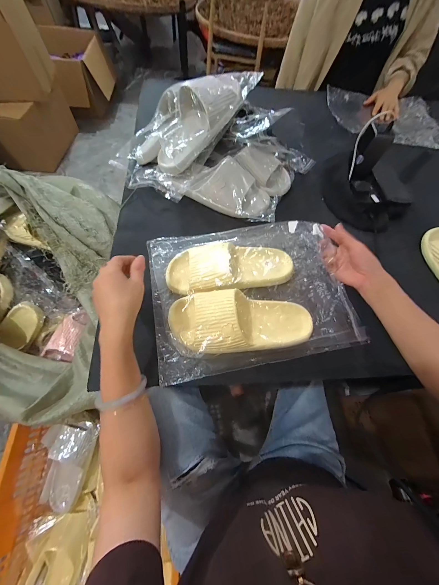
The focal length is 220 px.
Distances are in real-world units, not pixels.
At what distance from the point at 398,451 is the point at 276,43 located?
2.976m

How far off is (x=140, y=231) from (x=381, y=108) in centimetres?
97.9

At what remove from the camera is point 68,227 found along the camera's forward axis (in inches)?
20.69

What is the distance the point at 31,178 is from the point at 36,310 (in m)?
0.347

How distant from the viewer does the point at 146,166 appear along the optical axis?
0.568 m

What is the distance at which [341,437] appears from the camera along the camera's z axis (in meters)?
1.140

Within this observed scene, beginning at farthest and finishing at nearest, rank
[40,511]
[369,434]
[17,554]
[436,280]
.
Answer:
1. [369,434]
2. [40,511]
3. [17,554]
4. [436,280]

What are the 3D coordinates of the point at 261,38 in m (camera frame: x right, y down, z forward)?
(0.349, -2.126, 1.838)

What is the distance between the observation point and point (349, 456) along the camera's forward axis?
1.110 m

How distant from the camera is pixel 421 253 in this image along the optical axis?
0.526 metres

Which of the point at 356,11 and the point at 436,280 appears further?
the point at 356,11

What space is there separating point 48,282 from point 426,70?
221.8 cm

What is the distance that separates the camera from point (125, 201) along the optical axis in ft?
1.757

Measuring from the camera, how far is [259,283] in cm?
37.7

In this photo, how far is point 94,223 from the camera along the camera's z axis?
1.789 feet

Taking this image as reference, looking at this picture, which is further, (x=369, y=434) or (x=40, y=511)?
(x=369, y=434)

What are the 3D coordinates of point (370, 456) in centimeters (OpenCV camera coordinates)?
(63.0, 68.3, 91.6)

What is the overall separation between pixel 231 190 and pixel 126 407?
0.458m

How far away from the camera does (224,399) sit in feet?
3.567

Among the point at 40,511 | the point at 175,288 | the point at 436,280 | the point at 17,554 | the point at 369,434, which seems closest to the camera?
the point at 175,288

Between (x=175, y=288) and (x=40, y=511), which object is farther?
(x=40, y=511)

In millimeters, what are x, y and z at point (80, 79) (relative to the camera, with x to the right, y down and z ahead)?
(-1217, -1859, 1921)

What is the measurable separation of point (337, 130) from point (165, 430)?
97.4cm
